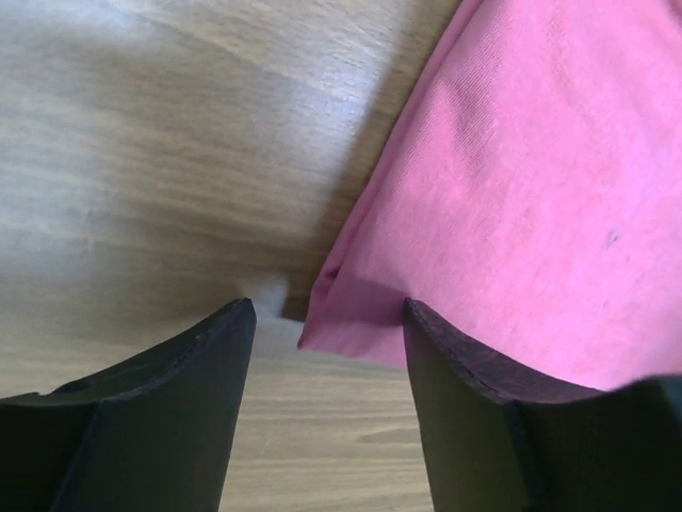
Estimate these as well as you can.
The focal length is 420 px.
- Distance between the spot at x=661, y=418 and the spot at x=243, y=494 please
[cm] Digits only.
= 20.2
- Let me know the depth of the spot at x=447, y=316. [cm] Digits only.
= 17.2
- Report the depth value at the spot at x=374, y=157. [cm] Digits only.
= 15.1
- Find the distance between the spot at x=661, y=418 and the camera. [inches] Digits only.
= 1.3
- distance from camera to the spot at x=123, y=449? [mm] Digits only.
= 62
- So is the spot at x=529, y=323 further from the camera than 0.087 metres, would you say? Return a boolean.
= true
